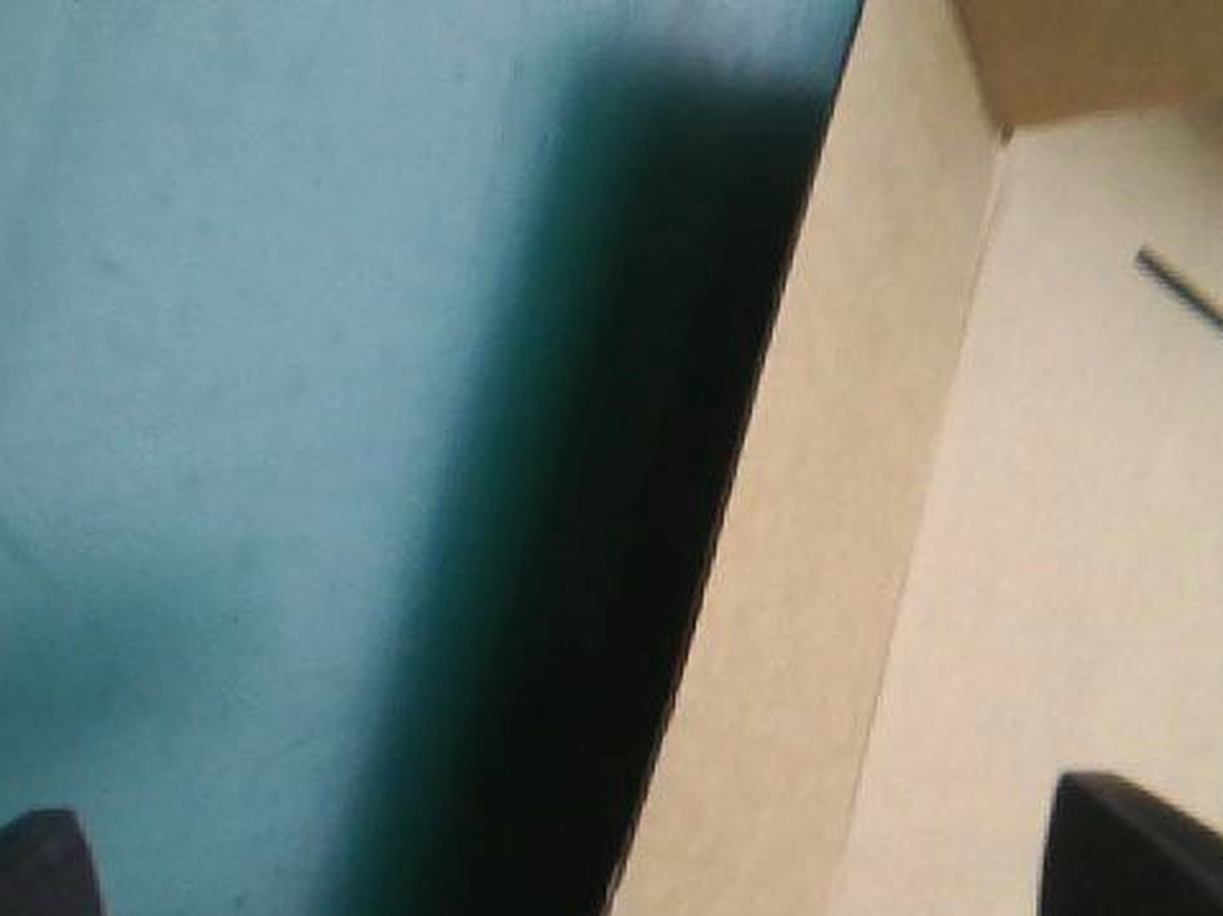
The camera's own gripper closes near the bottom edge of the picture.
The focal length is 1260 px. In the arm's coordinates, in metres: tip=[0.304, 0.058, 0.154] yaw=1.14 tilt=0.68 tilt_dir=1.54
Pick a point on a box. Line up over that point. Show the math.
Box: pixel (1052, 523)
Where the gripper would land: (214, 717)
Gap right in the image ≈ 0.212 m
Gap up in the image ≈ 0.013 m
Image right, in the arm's axes = (cos(yaw), sin(yaw)) = (cos(1.14), sin(1.14)) = (0.418, 0.909)
Image up, in the arm's axes = (-sin(yaw), cos(yaw)) = (-0.909, 0.418)
Move = gap right * image right + gap up * image up = 0.212 * (0.418, 0.909) + 0.013 * (-0.909, 0.418) = (0.077, 0.198) m
Target = tip + move = (0.304, 0.058) + (0.077, 0.198) = (0.381, 0.256) m
Length of the move = sqrt(0.077^2 + 0.198^2) = 0.212 m
Lined up before moving (within 0.02 m)? 0.212 >= 0.02, so no
